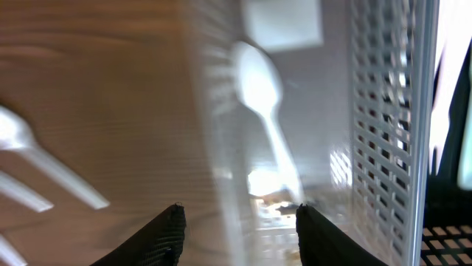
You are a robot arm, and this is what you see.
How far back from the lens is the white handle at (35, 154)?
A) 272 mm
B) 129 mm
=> A
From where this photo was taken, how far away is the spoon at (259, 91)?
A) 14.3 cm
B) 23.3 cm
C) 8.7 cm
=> B
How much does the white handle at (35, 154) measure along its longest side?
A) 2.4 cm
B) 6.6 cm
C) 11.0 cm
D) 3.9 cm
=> C
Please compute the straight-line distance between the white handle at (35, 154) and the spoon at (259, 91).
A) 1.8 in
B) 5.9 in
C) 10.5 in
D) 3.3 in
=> C
